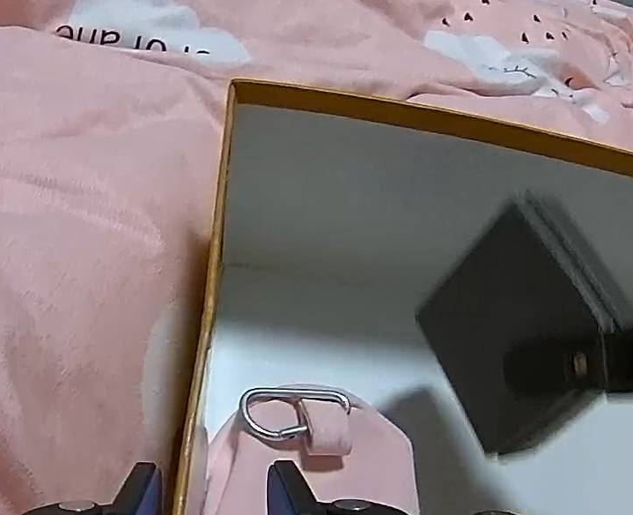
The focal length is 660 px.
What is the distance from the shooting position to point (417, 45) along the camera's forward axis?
0.577 m

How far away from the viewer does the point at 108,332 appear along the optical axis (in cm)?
21.8

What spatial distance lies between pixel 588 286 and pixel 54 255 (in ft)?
0.618

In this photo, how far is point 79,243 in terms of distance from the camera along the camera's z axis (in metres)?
0.232

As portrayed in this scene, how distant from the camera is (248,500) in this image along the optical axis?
21.5cm

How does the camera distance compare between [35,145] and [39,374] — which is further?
[35,145]

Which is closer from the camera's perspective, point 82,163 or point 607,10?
point 82,163

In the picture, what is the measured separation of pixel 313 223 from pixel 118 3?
0.878ft

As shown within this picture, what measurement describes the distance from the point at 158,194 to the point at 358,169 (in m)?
0.088

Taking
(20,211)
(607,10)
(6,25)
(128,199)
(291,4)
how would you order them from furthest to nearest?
(607,10) → (291,4) → (6,25) → (128,199) → (20,211)

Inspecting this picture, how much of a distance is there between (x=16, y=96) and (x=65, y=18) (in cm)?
14.6

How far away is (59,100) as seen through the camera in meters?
0.336

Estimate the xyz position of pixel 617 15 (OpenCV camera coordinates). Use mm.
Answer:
(557, -444, 1055)

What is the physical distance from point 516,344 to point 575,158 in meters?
0.101

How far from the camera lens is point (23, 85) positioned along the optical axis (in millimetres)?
338

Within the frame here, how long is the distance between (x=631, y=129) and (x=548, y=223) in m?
0.541

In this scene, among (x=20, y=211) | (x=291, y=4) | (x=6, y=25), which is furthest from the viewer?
(x=291, y=4)

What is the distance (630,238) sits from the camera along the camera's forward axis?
0.315m

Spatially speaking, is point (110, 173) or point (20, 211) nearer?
point (20, 211)

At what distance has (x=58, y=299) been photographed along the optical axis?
20.8 cm

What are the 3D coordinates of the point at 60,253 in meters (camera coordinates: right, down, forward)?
(-0.090, -0.002, 0.221)

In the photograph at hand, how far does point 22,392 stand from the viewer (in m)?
0.181

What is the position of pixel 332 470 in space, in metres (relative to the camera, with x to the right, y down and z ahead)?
(0.007, 0.080, 0.240)
